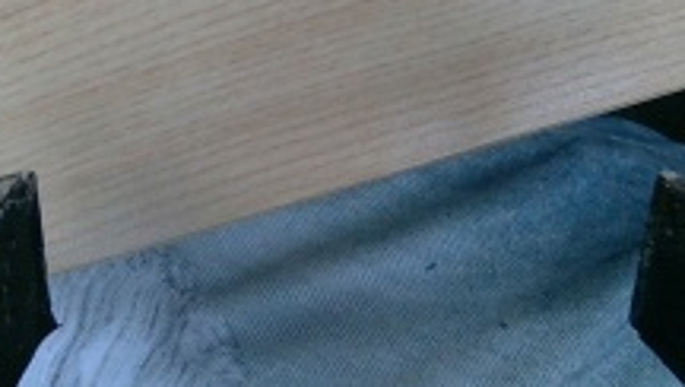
Q1. Out of point (331, 306) and point (26, 242), which one is the farther away?
A1. Point (331, 306) lies farther out.

Q2. How far would I have to move to get from point (131, 318) to point (331, 366) in a straight line?
A2. 0.051 m

Q3. Say the depth of point (578, 61).
A3. I'd estimate 0.119 m.

Q4. ok so point (477, 42) and point (131, 318), which one is further away from the camera in this shot
A4. That's point (131, 318).

Q5. Estimate the distance between the camera and point (331, 366).
A5. About 0.174 m from the camera.

